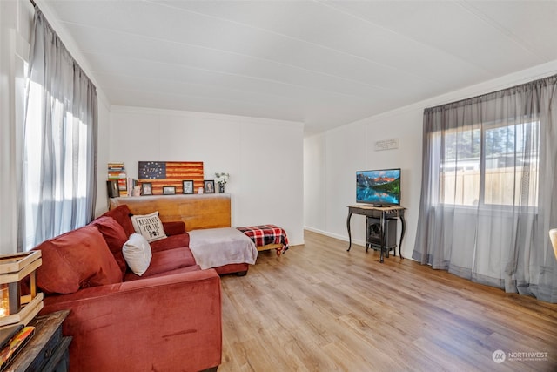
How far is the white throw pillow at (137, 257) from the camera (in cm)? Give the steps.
Opposite edges: (137, 233), (137, 275)
True size ≈ 36.6 cm
Size in pixels = 275 - 233 = 42 px
Focal length ≈ 250 px
Distance from the camera = focal length × true size / size in pixels = 250 × 36.6 / 42 = 217.9 cm
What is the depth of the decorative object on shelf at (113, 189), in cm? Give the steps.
Opposite edges: (112, 179), (114, 197)
True size ≈ 26.4 cm
Size in pixels = √((114 - 112)² + (197 - 179)²) = 18 px
Distance from the camera = focal length × true size / size in pixels = 250 × 26.4 / 18 = 366.7 cm
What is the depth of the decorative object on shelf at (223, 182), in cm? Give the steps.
Opposite edges: (222, 172), (222, 193)
True size ≈ 38.7 cm
Size in pixels = 193 - 172 = 21 px
Distance from the camera = focal length × true size / size in pixels = 250 × 38.7 / 21 = 460.7 cm
